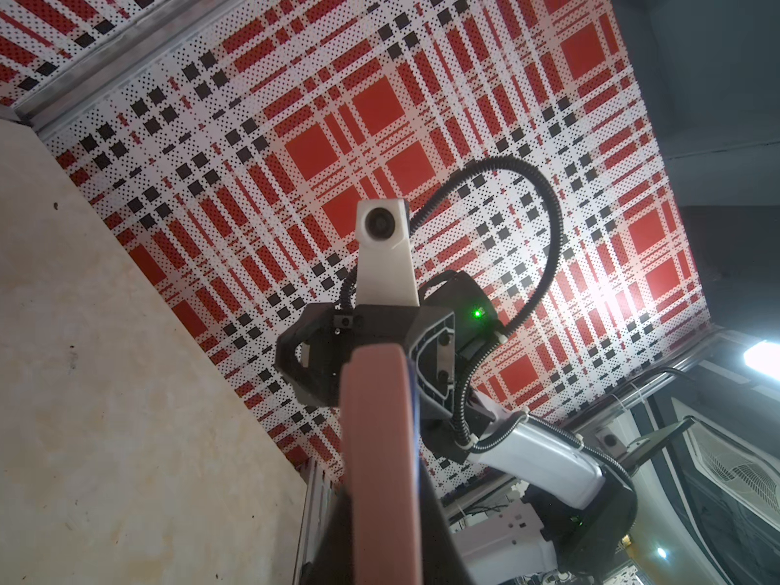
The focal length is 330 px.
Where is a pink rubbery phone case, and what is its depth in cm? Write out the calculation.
Position in the image: (386, 500)
Edge pixels: (346, 468), (417, 463)
Span in pixels = √((417 − 346)² + (468 − 463)²) = 71 px
Real span ≈ 1.2 cm
Distance = focal length × real span ÷ span in pixels = 330 × 1.2 ÷ 71 = 5.6 cm
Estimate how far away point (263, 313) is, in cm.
63.4
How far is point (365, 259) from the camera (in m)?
0.241
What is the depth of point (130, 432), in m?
0.367
